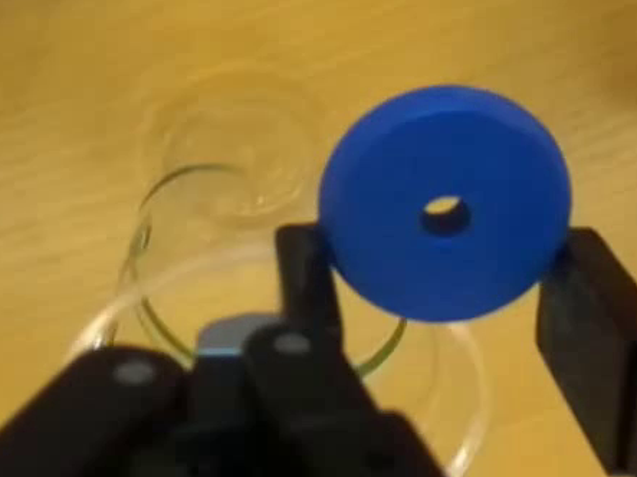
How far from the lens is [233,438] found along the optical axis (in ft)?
0.391

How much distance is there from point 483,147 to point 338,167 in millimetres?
22

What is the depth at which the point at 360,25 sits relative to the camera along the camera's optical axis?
0.978 feet

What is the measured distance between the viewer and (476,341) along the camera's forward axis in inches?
14.95

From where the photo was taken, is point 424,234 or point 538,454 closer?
point 424,234

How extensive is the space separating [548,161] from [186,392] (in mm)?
67

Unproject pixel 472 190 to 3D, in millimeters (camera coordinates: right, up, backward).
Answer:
(23, 7, -158)

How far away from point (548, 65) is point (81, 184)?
145 mm

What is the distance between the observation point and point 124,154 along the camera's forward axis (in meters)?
0.315

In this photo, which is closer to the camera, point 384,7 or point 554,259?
point 554,259

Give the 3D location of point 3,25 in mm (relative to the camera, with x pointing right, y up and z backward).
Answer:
(-88, 59, -285)

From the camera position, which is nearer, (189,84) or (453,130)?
(453,130)

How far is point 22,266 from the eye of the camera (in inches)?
13.22

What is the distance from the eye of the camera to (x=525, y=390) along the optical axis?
39.6cm

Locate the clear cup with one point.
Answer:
[202,283]

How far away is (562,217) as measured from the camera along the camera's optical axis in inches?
6.34

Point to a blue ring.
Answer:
(416, 145)

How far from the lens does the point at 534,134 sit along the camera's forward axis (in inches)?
6.14

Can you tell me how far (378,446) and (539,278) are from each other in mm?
74
